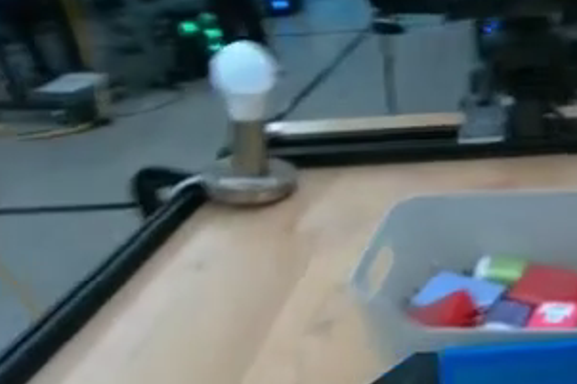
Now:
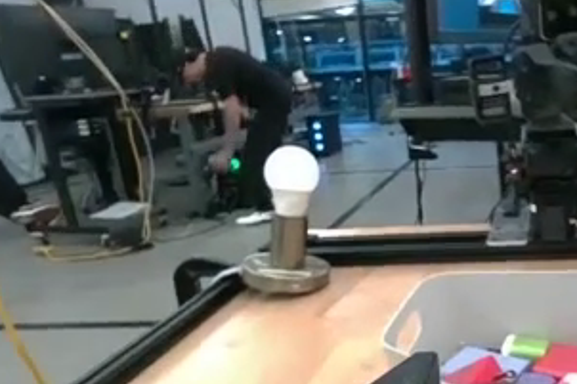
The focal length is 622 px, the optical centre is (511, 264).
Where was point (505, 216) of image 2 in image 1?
[478, 106]
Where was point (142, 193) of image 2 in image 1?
[89, 63]
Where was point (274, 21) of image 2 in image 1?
out of view
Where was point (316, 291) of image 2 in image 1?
[284, 198]
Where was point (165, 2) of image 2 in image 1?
out of view
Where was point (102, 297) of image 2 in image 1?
[65, 178]
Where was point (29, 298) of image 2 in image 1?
out of view
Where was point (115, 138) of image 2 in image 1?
out of view
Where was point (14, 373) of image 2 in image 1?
out of view
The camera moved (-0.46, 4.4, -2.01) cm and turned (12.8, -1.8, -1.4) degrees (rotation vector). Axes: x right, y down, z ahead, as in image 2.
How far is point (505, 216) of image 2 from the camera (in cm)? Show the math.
Same point in image 1: (478, 106)
Lens distortion: small
Without the rotation = (478, 106) rotated by (-12.8, 1.8, 1.4) degrees = (500, 248)
Shift in y = 248 - 216 = 32 px
Pixels from centre = 248 - 264 = -16 px
Depth = (focal length * move down - pixels from centre * move ahead) / shift = (622 * 4.4 - (-16) * (-2.01)) / 32 = (2736.8 - 32.16) / 32 = 2704.64 / 32 = 84.5 cm
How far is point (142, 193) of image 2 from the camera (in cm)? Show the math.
Same point in image 1: (89, 63)
Lens distortion: too large to triangulate
Depth ≈ 403.6 cm
